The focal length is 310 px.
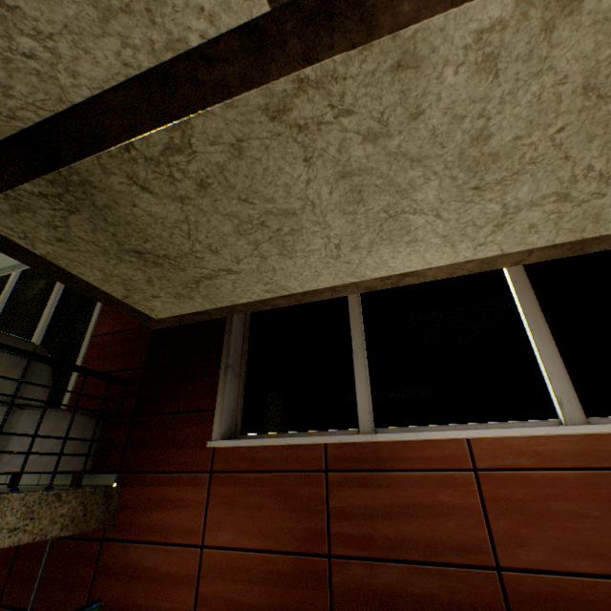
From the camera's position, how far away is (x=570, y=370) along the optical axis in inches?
86.5

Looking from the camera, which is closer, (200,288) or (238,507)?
(238,507)

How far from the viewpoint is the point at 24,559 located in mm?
2773

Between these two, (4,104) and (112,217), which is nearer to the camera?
(4,104)

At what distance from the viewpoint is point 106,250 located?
2252mm

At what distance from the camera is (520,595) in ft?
5.51

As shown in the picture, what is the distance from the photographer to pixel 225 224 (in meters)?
2.03

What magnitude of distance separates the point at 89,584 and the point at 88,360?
2.17 m

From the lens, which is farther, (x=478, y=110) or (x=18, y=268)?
(x=18, y=268)

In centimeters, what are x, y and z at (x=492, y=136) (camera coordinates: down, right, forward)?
(-83, 92, 150)

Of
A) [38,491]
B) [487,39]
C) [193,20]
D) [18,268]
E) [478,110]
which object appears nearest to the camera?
[193,20]

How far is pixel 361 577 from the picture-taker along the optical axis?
194 centimetres

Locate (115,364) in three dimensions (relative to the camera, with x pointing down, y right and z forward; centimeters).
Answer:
(67, -216, 348)

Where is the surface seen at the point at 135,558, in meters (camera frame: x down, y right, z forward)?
(2.03, -1.37, 2.46)

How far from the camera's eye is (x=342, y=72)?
1250 millimetres

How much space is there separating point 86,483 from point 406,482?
9.56 ft

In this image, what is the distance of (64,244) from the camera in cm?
219

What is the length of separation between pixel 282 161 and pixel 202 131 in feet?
1.33

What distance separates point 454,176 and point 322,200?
752 millimetres

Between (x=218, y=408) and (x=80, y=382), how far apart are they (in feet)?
6.45

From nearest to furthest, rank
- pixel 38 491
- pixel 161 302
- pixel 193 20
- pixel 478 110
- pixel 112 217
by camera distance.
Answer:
1. pixel 193 20
2. pixel 478 110
3. pixel 112 217
4. pixel 38 491
5. pixel 161 302

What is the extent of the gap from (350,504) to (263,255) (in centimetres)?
189

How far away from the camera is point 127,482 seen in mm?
2773
